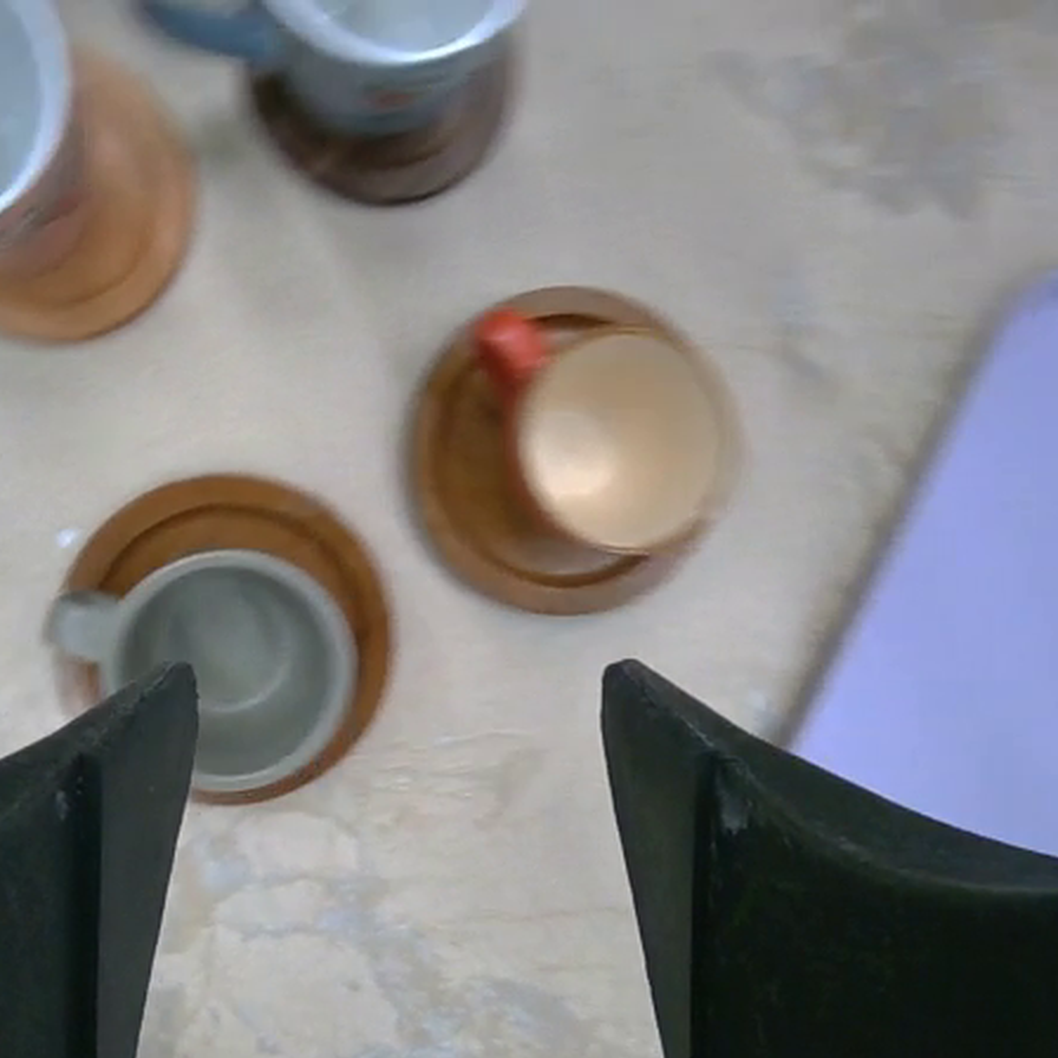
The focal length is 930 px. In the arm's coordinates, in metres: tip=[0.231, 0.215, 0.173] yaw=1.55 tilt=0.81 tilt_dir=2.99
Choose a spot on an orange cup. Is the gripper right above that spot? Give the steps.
Orange cup: pixel (617, 414)
Spot straight below the gripper: (338, 583)
Offset right in the image: about 0.077 m
Offset up in the image: about 0.051 m
Image right, in the arm's axes = (cos(yaw), sin(yaw)) = (cos(1.55), sin(1.55)) = (0.021, 1.000)
Image up, in the arm's axes = (-sin(yaw), cos(yaw)) = (-1.000, 0.021)
Move = offset right * image right + offset up * image up = 0.077 * (0.021, 1.000) + 0.051 * (-1.000, 0.021) = (-0.049, 0.078) m
Target = tip + move = (0.231, 0.215) + (-0.049, 0.078) = (0.182, 0.293) m
Length of the move = sqrt((-0.049)^2 + 0.078^2) = 0.092 m
Lined up (within 0.02 m)? 0.092 >= 0.02, so no
